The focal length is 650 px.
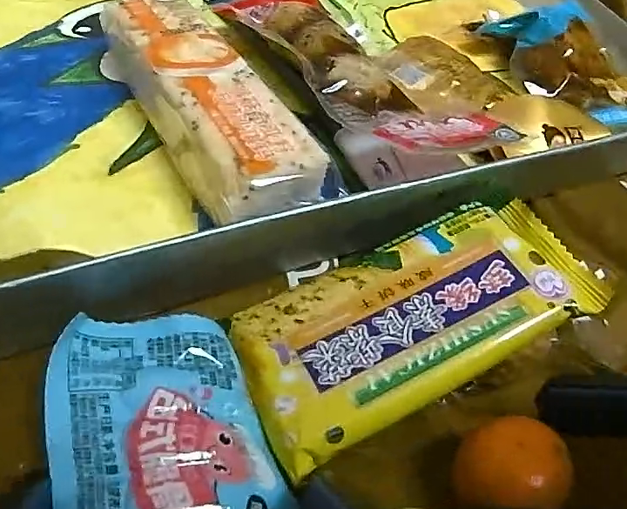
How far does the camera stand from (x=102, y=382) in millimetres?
157

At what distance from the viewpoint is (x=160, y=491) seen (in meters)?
0.139

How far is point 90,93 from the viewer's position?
0.851 feet

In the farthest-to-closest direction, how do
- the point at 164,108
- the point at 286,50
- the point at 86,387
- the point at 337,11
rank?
the point at 337,11, the point at 286,50, the point at 164,108, the point at 86,387

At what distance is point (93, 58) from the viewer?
10.88 inches

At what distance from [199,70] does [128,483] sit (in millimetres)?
150

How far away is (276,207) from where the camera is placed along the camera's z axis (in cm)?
20.6

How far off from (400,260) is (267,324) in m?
0.045

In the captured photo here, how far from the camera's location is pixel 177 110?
21.7 cm

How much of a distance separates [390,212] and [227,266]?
0.054 meters

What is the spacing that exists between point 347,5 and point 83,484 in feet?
0.948

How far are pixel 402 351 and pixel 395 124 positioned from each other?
89 mm

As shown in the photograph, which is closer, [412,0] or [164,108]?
[164,108]

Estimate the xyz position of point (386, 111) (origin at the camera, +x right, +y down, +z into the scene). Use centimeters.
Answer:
(2.8, -5.2, 23.3)

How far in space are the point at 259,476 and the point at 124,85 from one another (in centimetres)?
18.3

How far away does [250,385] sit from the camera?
176 millimetres

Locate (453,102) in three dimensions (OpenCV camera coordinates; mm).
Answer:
(61, -66, 269)

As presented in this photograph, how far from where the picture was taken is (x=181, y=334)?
174 mm

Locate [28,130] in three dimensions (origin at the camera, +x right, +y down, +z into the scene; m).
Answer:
(-0.112, -0.052, 0.238)

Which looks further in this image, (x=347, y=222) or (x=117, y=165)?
(x=117, y=165)

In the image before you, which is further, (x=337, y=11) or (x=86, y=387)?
(x=337, y=11)

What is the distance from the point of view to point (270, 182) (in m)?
0.200

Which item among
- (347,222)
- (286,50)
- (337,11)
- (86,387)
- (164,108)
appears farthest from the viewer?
(337,11)
